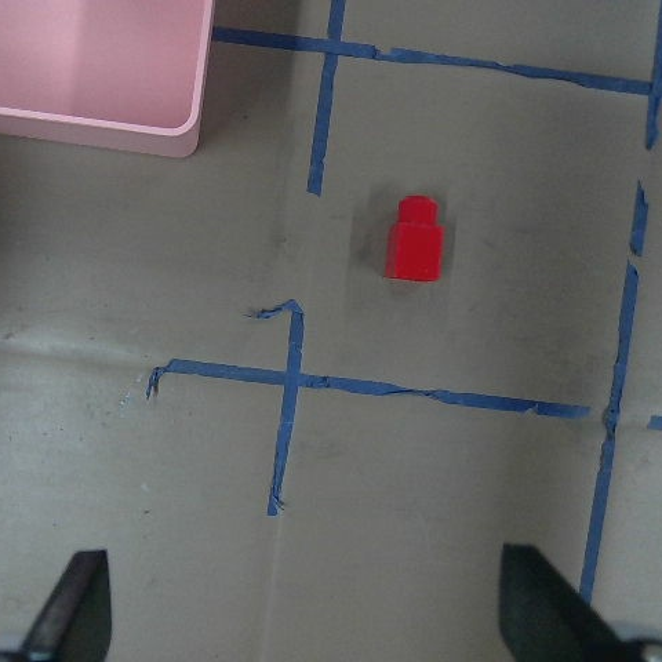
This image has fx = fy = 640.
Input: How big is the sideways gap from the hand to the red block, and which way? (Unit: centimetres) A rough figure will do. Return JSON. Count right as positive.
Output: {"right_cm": 10}
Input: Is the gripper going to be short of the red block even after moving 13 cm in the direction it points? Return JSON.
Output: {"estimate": true}
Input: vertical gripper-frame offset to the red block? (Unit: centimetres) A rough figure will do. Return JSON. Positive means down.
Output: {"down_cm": -9}
